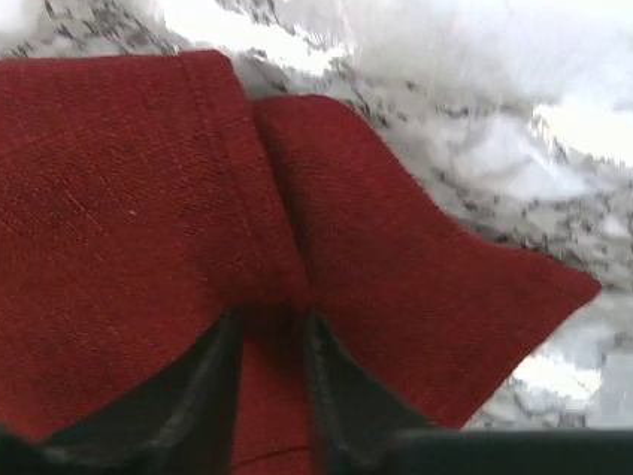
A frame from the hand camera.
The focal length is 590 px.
Please tell me the depth of the spot at (x=329, y=383) as seen from the camera. [centimetres] Number only.
9.7
How far is the spot at (x=300, y=266) located from the spot at (x=475, y=181) in centimetres? Number only.
4.6
What's the depth of the spot at (x=475, y=181) in this frame in centimetres? Number only.
14.1
Could you estimate how far the spot at (x=3, y=165) is from the camera in centimetres? Number only.
13.4
What's the depth to the spot at (x=494, y=329) in centimetres? Number only.
14.4
From where this photo was taken, how far away is the spot at (x=300, y=266) in centimetres? Number only.
14.3
Depth reading at the spot at (x=476, y=100) in centimetres? Number only.
13.6
